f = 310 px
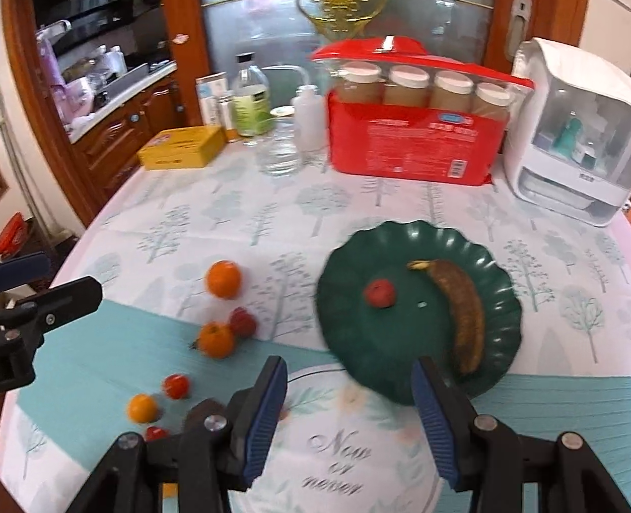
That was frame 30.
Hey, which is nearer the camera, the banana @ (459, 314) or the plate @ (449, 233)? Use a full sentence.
Between the banana @ (459, 314) and the plate @ (449, 233), the lens is nearest to the banana.

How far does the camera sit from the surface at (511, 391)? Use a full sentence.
In camera coordinates, the surface at (511, 391) has a depth of 25.9 centimeters.

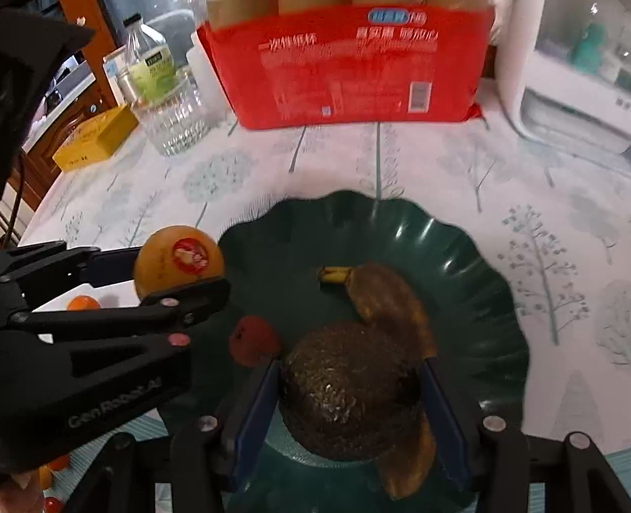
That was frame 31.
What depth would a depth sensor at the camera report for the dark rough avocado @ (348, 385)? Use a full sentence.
From where the picture was taken, the dark rough avocado @ (348, 385) is about 10.0 centimeters away.

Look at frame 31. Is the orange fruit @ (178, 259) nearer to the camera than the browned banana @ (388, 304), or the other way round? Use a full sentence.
Looking at the browned banana @ (388, 304) and the orange fruit @ (178, 259), what sits nearer the lens is the orange fruit.

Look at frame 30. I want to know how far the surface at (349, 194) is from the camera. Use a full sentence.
Along the camera's viewing axis, the surface at (349, 194) is 48.4 centimeters out.

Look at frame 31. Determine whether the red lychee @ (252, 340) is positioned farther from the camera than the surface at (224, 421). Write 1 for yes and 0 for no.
1

